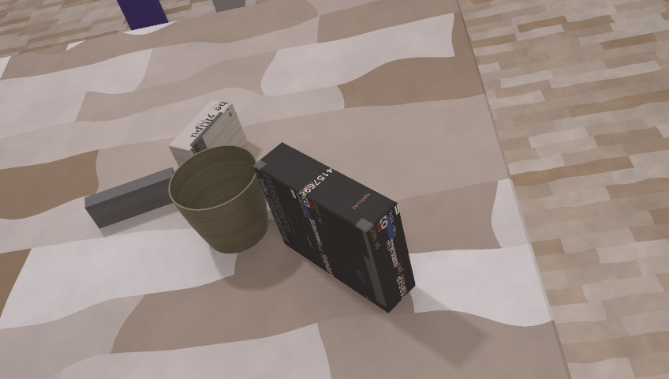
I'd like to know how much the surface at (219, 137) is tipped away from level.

90°

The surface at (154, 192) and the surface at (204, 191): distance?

4.7 centimetres

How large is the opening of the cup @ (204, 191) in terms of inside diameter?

5.5 centimetres

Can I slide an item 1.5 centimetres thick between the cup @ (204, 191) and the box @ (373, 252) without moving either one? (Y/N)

N

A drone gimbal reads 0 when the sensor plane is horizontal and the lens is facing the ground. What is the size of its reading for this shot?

47°

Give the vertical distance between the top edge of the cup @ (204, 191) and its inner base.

4.7 centimetres

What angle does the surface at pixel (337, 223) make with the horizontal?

90°

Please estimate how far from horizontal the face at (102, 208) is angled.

90°

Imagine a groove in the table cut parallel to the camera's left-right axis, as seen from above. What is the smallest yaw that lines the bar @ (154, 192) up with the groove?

15°

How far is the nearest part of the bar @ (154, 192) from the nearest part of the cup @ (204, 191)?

3.2 centimetres

